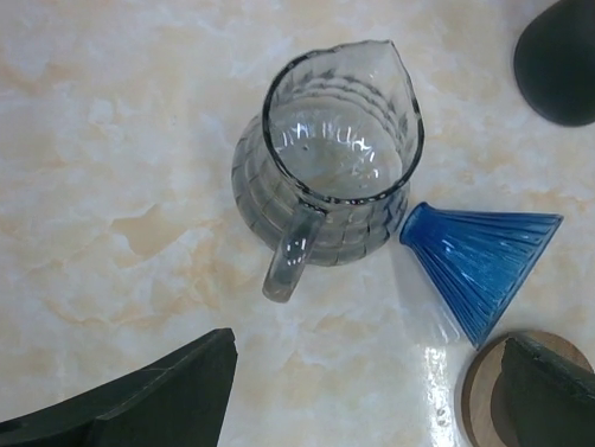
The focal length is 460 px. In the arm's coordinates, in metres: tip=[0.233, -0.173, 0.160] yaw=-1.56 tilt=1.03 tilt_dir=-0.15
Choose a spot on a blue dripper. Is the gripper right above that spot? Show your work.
Blue dripper: pixel (477, 255)
Going straight down, the gripper lands at: (310, 348)
Error right in the image ≈ 0.093 m
Error up in the image ≈ 0.054 m
Image right, in the arm's axes = (cos(yaw), sin(yaw)) = (cos(-1.56), sin(-1.56)) = (0.011, -1.000)
Image up, in the arm's axes = (-sin(yaw), cos(yaw)) = (1.000, 0.011)
Move = error right × image right + error up × image up = 0.093 × (0.011, -1.000) + 0.054 × (1.000, 0.011) = (0.055, -0.092) m
Goal = tip + move = (0.233, -0.173) + (0.055, -0.092) = (0.288, -0.265) m
Length of the move = √(0.055² + (-0.092)²) = 0.107 m
Lined up (within 0.02 m)? 0.107 ≥ 0.02, so no
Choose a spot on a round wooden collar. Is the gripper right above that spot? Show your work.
Round wooden collar: pixel (490, 429)
Going straight down, the gripper lands at: (310, 348)
Error right in the image ≈ 0.115 m
Error up in the image ≈ -0.053 m
Image right, in the arm's axes = (cos(yaw), sin(yaw)) = (cos(-1.56), sin(-1.56)) = (0.011, -1.000)
Image up, in the arm's axes = (-sin(yaw), cos(yaw)) = (1.000, 0.011)
Move = error right × image right + error up × image up = 0.115 × (0.011, -1.000) + (-0.053) × (1.000, 0.011) = (-0.052, -0.116) m
Goal = tip + move = (0.233, -0.173) + (-0.052, -0.116) = (0.181, -0.289) m
Length of the move = √((-0.052)² + (-0.116)²) = 0.127 m
Lined up (within 0.02 m)? 0.127 ≥ 0.02, so no
